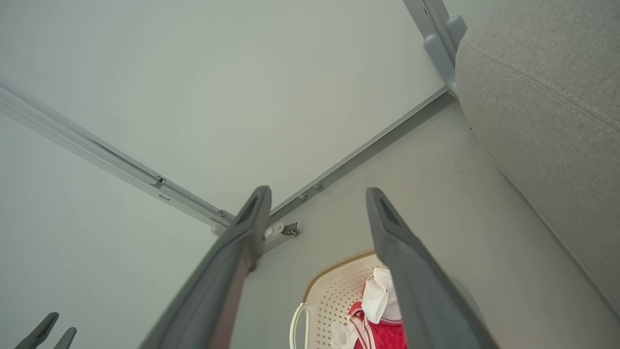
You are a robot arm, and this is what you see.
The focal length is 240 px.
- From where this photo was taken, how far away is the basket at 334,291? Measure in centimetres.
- About 52.6 cm.
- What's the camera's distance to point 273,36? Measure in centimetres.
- About 61.2 cm.
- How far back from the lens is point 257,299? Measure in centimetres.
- About 87.5 cm.
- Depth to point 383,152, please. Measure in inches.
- About 33.0 in.
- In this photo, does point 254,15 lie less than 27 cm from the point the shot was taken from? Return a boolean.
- False
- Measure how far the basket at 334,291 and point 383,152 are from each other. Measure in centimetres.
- About 50.3 cm.
